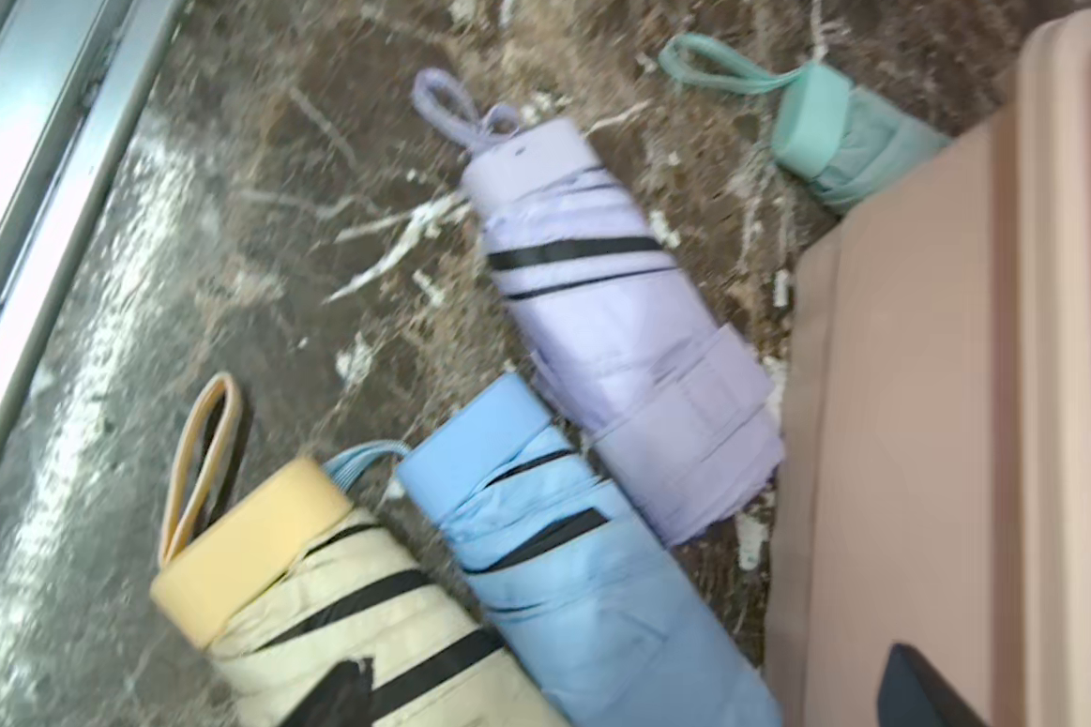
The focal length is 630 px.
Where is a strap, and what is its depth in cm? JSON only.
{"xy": [748, 79], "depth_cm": 31.7}
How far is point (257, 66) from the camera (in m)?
0.24
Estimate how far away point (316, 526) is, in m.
0.19
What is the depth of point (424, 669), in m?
0.19
